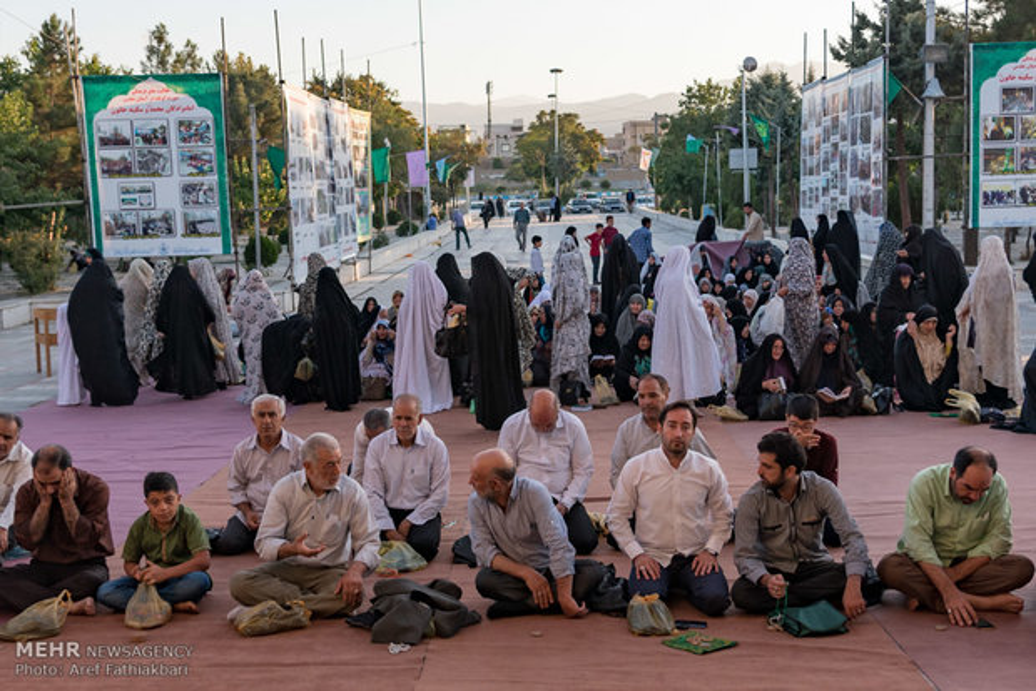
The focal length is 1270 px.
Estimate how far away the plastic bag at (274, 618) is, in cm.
558.2
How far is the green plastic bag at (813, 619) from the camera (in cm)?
539.8
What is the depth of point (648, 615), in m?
5.477
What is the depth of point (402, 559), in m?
6.527
